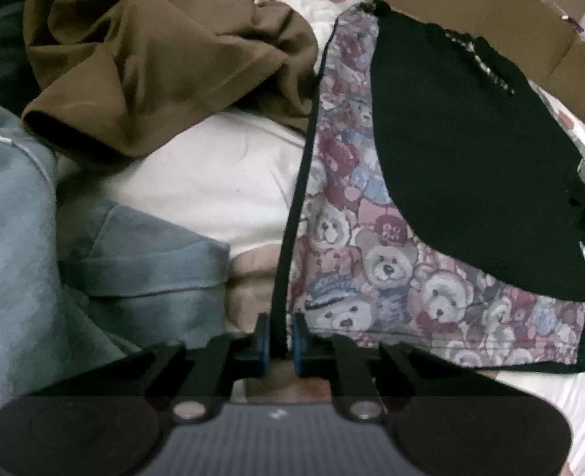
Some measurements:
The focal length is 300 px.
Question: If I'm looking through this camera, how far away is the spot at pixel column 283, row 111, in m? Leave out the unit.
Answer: 0.219

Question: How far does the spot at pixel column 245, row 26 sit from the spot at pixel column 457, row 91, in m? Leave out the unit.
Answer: 0.269

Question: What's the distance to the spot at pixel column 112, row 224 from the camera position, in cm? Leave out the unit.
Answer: 17.5

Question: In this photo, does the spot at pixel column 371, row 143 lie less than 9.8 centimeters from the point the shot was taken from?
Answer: Nope

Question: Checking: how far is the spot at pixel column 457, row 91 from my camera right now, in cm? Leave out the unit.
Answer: 30.3

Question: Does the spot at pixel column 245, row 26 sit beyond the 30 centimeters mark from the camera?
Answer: Nope

